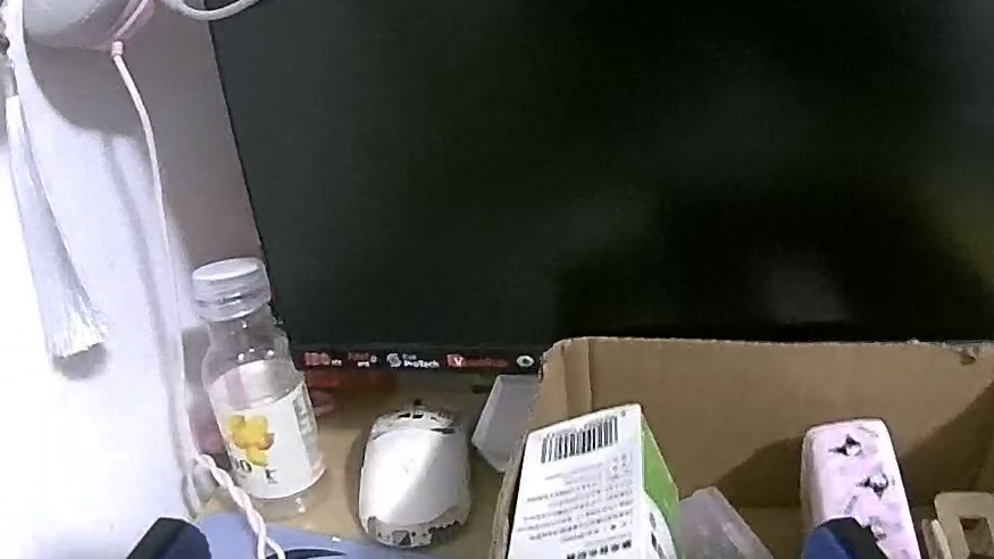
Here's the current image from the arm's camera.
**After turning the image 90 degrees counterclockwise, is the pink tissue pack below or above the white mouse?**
above

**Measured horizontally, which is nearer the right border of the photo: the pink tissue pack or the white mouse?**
the pink tissue pack

